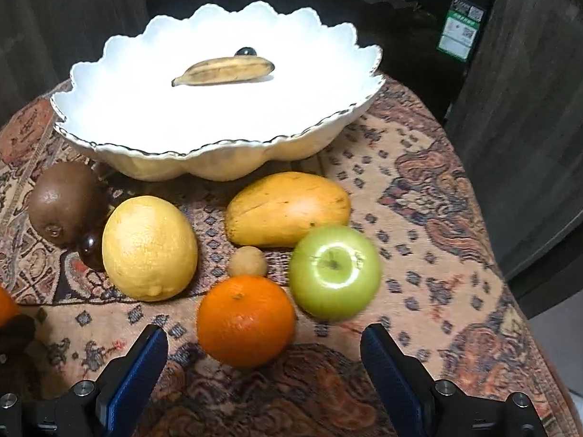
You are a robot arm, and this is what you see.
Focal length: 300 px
If this image were shown on a transparent display and viewed from its front, is the green apple to the right or left of the lemon?
Answer:
right
Looking from the camera, on which side of the kiwi would you find the small tan fruit at (247, 262), left or right?
Answer:
right
Which way would you flick the small tan fruit at (247, 262), left or right from the camera's view, to shrink its gap to the kiwi?
Answer:
left
Which side, left or right, should the arm veer to deliberately nudge the lemon?
Answer:
left
